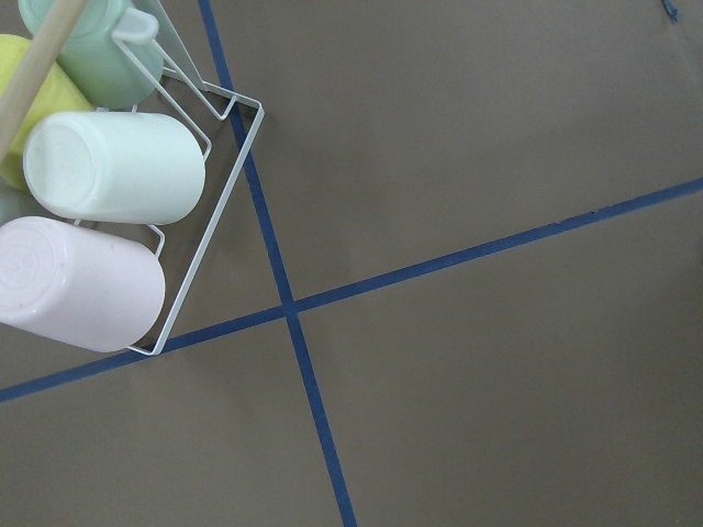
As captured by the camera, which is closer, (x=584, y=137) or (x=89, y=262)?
(x=89, y=262)

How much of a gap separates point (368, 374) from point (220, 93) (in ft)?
0.890

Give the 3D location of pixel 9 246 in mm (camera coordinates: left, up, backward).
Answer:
(176, 10, -262)

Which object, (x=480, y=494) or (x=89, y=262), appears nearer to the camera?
(x=89, y=262)

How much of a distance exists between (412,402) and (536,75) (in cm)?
30.1

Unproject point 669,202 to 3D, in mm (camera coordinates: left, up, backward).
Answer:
(-267, 54, -429)

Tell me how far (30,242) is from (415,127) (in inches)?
11.95

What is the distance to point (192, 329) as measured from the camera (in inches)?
16.35

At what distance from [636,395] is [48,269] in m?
0.419

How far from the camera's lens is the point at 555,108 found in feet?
1.453

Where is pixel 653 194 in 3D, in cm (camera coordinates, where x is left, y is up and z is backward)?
(-25.4, 6.1, -43.0)

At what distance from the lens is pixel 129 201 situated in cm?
29.4

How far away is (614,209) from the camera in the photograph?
16.87 inches

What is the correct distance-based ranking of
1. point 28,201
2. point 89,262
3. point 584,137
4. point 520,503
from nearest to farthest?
point 89,262 < point 28,201 < point 520,503 < point 584,137

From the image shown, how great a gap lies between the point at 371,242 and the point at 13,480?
0.340 metres

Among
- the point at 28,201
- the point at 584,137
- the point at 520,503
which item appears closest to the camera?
the point at 28,201

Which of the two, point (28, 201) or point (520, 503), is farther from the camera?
point (520, 503)

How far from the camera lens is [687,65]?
0.449 metres

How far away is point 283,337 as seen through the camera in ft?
1.357

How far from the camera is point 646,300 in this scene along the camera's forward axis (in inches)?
16.39

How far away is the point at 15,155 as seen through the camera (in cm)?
30.0

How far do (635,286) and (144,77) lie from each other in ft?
1.320

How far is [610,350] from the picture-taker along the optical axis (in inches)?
16.14
